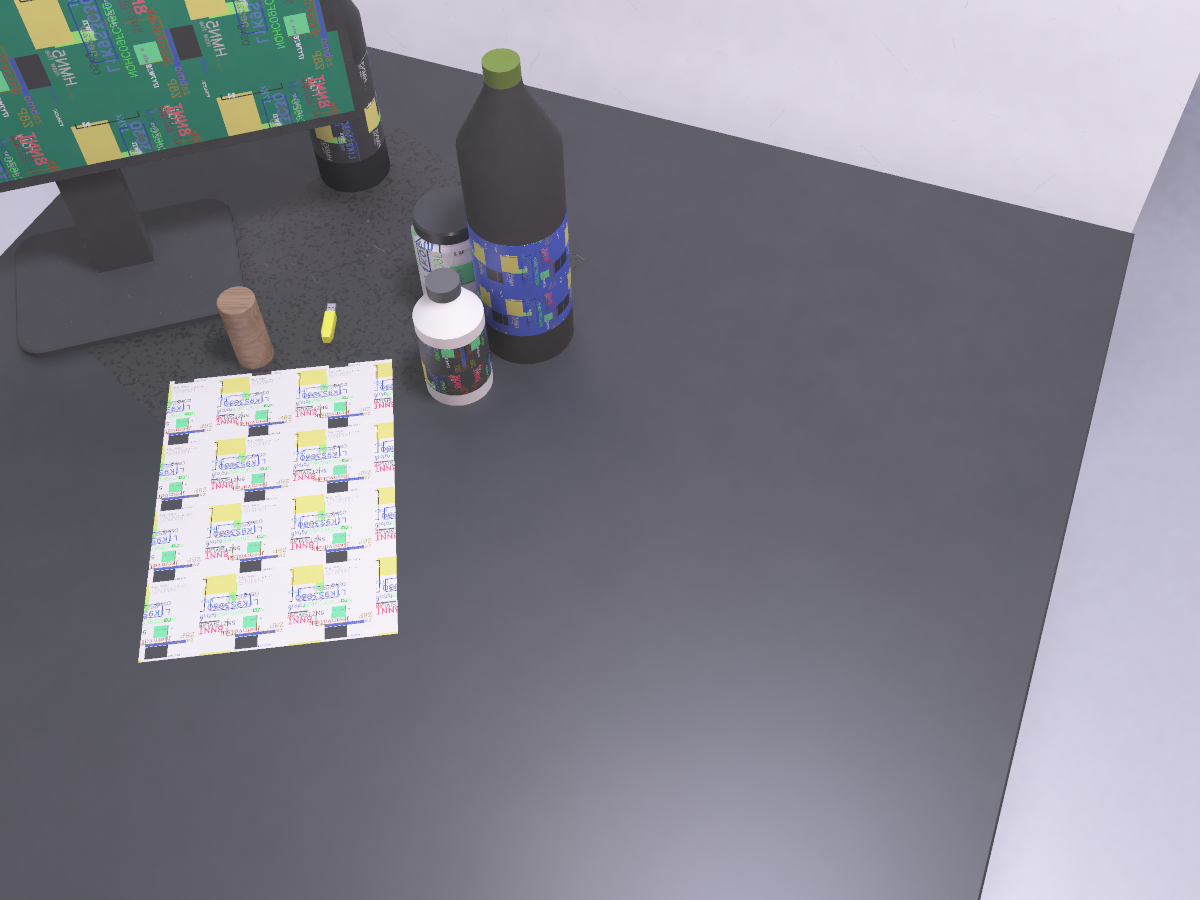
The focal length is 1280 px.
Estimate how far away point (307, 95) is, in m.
1.182
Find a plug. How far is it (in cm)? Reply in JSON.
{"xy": [329, 323], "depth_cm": 123.2}
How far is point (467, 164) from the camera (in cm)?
103.4
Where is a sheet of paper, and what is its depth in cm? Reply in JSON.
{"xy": [274, 512], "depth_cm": 111.8}
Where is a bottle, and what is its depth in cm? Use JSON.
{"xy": [516, 215], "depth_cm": 106.0}
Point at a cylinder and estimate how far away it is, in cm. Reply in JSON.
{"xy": [245, 327], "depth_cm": 117.1}
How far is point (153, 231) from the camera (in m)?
1.318
